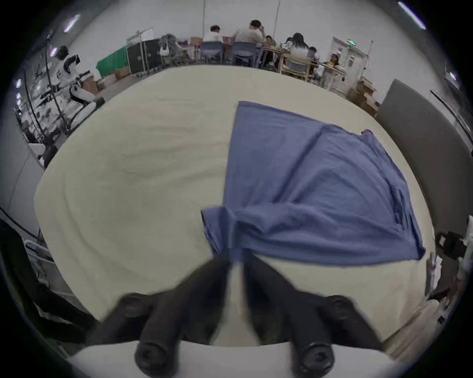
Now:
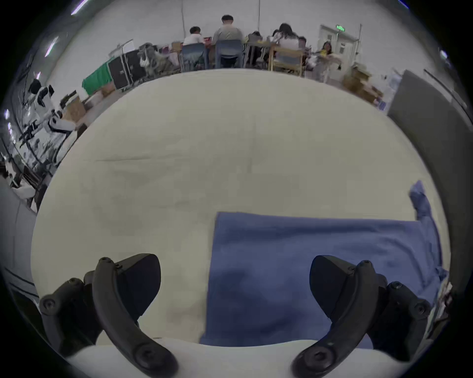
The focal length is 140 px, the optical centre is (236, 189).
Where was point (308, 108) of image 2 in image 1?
[293, 93]
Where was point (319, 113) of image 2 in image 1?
[299, 96]
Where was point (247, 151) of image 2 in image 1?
[251, 98]
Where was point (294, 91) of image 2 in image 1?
[287, 85]
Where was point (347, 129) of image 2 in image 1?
[317, 107]
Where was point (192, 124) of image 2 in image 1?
[221, 85]
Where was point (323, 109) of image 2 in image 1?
[304, 96]
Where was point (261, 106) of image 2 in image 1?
[262, 86]
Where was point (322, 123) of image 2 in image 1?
[298, 100]
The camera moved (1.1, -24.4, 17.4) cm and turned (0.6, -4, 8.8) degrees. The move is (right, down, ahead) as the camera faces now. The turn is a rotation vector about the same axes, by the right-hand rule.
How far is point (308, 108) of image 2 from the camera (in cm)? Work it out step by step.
Same point in image 1: (293, 93)
Lens distortion: too large to triangulate
Depth by eye: about 34.7 cm
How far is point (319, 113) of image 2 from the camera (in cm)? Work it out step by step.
Same point in image 1: (299, 96)
Lens distortion: too large to triangulate
Depth by eye: about 33.7 cm
